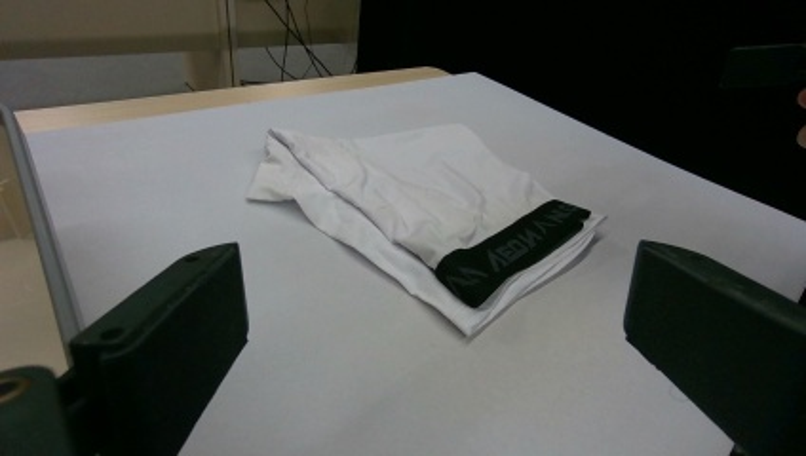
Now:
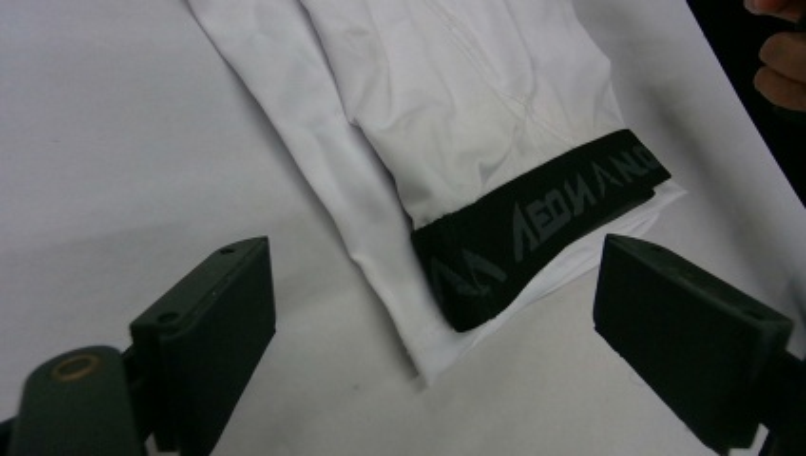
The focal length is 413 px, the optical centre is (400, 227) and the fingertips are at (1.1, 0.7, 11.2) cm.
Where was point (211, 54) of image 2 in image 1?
[325, 237]
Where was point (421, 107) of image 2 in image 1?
[422, 225]
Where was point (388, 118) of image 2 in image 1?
[407, 233]
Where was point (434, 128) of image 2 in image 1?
[431, 231]
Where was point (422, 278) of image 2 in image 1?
[447, 290]
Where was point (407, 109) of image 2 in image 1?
[415, 228]
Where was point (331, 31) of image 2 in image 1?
[371, 210]
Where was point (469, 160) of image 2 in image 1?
[453, 238]
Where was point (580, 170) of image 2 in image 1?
[526, 226]
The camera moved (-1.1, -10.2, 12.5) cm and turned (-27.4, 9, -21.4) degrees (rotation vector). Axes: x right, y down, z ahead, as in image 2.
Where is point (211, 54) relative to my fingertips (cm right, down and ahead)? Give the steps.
Match in image 1: (325, 237)
Lens distortion: small
With the camera's turn undone = (325, 237) rotated by (27.4, -9, 21.4) degrees = (284, -24)
Disparity in y = -24 − 54 = -78 px
Pixels from centre = -24 − 227 = -251 px
Depth = (focal length × move down − pixels from centre × move ahead) ÷ disparity = (413 × (-10.2) − (-251) × 12.5) ÷ (-78) = (-4212.6 − (-3137.5)) ÷ (-78) = -1075.1 ÷ (-78) = 13.8 cm
Right of the camera = (x − centre x) × depth ÷ focal length = (211 − 400) × 13.8 ÷ 413 = -6.3 cm
Down from the camera = (y − centre y) × depth ÷ focal length = (54 − 227) × 13.8 ÷ 413 = -5.8 cm
From the fingertips = (right, down, depth) − fingertips = (-6.3, -5.8, 13.8) − (1.1, 0.7, 11.2) = (-7.4, -6.5, 2.6) cm
Between the fingers? no
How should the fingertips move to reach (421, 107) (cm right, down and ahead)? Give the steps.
Match in image 1: (422, 225)
Lens distortion: small
With the camera's turn undone = (422, 225) rotated by (27.4, -9, 21.4) degrees = (396, 12)
Disparity in y = 12 − 107 = -95 px
Pixels from centre = 12 − 227 = -215 px
Depth = (focal length × move down − pixels from centre × move ahead) ÷ disparity = (413 × (-10.2) − (-215) × 12.5) ÷ (-95) = (-4212.6 − (-2687.5)) ÷ (-95) = -1525.1 ÷ (-95) = 16.1 cm
Right of the camera = (x − centre x) × depth ÷ focal length = (421 − 400) × 16.1 ÷ 413 = 0.8 cm
Down from the camera = (y − centre y) × depth ÷ focal length = (107 − 227) × 16.1 ÷ 413 = -4.7 cm
From the fingertips = (right, down, depth) − fingertips = (0.8, -4.7, 16.1) − (1.1, 0.7, 11.2) = (-0.3, -5.4, 4.9) cm
Between the fingers? no
